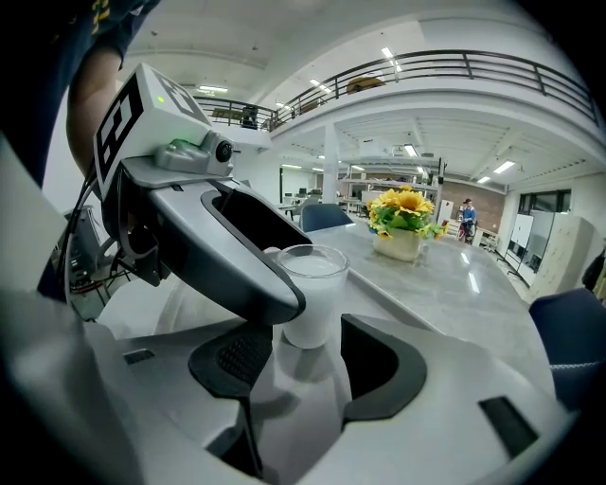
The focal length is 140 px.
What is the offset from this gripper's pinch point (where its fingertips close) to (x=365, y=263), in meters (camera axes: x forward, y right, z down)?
(0.198, 0.146, -0.010)

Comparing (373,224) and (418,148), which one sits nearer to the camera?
(373,224)

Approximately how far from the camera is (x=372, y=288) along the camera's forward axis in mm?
177

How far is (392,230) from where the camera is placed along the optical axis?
0.999 ft

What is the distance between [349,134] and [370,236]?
4224 millimetres

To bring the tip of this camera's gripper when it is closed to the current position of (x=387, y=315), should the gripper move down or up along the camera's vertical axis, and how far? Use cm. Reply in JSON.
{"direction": "down", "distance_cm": 3.2}

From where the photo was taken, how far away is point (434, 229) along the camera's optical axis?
0.243 metres

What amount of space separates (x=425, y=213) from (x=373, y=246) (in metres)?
0.165

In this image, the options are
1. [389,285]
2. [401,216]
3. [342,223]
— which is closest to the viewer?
[389,285]

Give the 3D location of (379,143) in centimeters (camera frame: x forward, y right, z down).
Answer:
(201.1, 130.9, -176.1)

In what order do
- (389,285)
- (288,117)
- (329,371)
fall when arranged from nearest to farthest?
(329,371)
(389,285)
(288,117)

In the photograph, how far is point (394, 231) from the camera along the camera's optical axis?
0.997 ft

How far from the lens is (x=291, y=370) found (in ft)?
0.313

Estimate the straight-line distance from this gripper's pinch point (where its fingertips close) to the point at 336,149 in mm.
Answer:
3329

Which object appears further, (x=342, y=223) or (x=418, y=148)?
(x=418, y=148)

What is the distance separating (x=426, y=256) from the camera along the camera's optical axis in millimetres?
348

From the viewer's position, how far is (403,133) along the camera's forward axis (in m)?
2.518

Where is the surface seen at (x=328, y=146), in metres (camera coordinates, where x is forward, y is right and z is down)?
(2.682, 0.516, -2.103)

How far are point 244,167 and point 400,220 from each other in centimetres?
579.3

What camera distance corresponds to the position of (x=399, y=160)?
76.52 inches

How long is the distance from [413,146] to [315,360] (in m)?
4.508

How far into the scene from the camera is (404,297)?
0.633 feet

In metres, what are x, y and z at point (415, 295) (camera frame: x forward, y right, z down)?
(0.196, 0.186, 0.085)

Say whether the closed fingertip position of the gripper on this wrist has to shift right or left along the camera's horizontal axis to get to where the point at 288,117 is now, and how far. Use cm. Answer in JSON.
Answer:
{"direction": "left", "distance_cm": 48.2}

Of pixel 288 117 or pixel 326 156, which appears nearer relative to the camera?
pixel 326 156

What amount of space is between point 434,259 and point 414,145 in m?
4.461

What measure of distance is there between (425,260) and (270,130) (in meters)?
5.586
